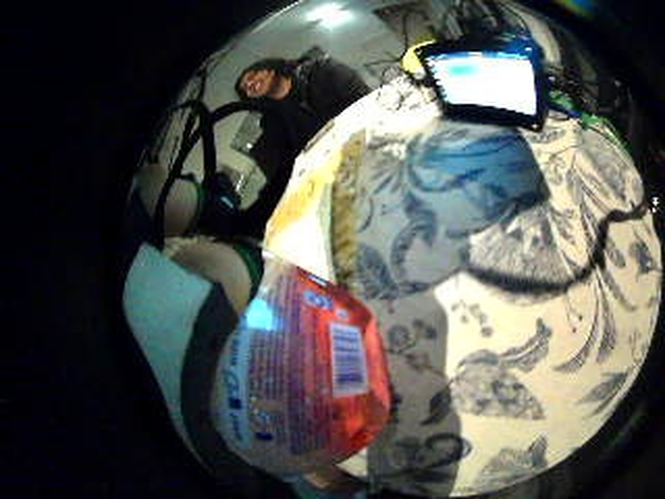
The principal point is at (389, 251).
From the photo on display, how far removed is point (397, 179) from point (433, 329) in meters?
0.150

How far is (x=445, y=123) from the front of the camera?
16.1 centimetres

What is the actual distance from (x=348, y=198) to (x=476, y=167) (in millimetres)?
157

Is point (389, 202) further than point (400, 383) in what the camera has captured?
Yes

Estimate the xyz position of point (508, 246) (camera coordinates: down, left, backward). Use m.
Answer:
(-0.004, -0.083, -0.101)

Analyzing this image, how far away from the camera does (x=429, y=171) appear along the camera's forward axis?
155 millimetres

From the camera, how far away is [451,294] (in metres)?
0.116

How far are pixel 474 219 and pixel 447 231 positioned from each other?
0.078 ft

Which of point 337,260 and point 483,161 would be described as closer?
point 483,161

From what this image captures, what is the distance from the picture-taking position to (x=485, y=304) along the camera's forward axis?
101 mm

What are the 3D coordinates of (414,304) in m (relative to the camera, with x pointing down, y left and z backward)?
(0.042, -0.020, -0.130)

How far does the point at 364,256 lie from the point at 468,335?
0.118 metres

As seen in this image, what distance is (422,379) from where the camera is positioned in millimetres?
110

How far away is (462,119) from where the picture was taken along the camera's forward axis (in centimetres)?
14.8

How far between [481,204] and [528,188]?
0.045 m

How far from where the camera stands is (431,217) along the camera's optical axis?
0.462ft

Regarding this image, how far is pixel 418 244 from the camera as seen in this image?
5.55 inches

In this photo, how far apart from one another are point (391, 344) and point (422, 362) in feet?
0.103

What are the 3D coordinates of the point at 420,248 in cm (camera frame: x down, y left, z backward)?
(-0.3, -2.5, -13.9)

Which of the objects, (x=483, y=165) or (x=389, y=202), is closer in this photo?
(x=483, y=165)

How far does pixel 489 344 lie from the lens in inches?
3.63
